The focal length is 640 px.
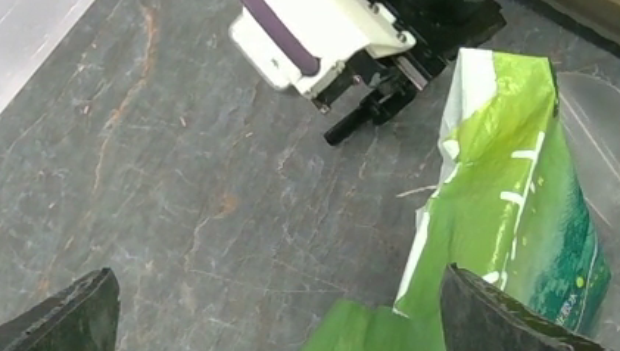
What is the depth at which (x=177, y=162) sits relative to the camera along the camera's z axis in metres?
0.527

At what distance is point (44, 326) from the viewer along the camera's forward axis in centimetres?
10.3

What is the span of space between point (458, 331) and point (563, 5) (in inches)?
12.88

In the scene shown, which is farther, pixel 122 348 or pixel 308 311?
pixel 122 348

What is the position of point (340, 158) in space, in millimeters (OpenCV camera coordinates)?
(22, -12, 479)

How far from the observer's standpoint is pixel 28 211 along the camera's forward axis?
0.566 metres

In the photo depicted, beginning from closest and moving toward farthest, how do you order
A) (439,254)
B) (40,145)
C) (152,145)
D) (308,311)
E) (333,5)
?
(439,254), (333,5), (308,311), (152,145), (40,145)

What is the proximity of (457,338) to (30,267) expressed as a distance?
0.496m

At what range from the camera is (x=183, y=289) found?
0.487 meters

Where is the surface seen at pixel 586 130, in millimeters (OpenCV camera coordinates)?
(170, -27, 400)

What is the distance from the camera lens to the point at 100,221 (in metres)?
0.534

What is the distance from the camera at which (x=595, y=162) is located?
1.319 feet

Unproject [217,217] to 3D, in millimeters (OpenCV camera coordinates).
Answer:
(-74, 33, 498)

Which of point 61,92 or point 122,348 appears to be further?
point 61,92

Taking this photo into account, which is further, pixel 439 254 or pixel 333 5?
pixel 333 5

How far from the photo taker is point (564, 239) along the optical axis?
0.274 m

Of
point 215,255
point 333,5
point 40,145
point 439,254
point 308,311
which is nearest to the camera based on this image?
point 439,254

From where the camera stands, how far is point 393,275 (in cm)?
43.6

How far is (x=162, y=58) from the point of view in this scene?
0.569 meters

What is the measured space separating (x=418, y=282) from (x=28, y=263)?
43.0cm

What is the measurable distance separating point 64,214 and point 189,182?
0.126m

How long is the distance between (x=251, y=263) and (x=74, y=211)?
0.181 m

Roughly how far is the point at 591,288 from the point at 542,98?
97 mm
